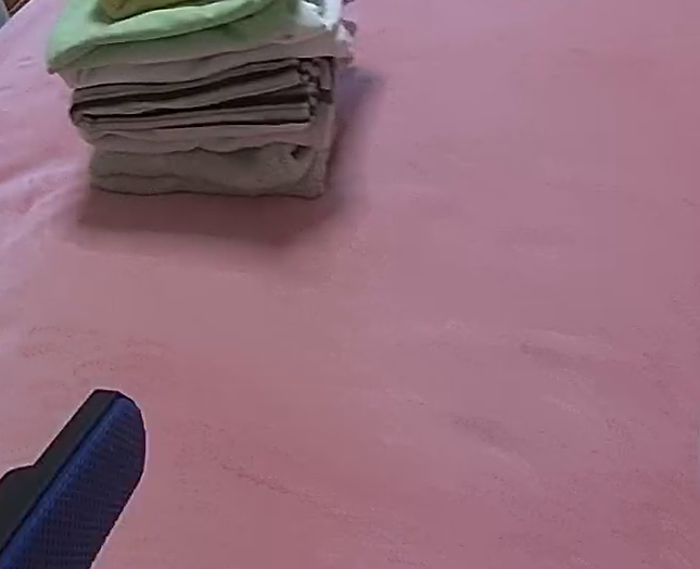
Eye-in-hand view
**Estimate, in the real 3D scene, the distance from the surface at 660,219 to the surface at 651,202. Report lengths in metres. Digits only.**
0.024

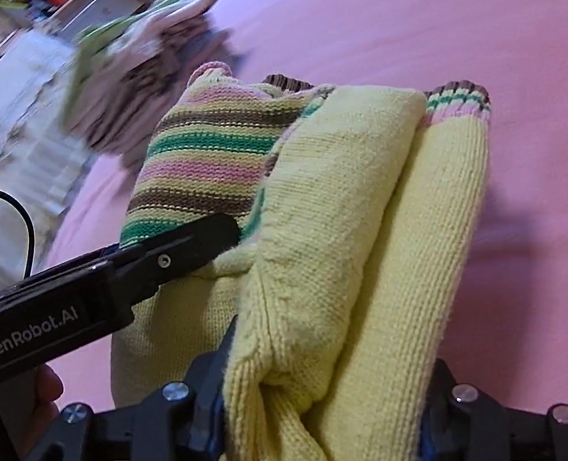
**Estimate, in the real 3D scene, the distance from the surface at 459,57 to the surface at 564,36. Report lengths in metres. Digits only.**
0.097

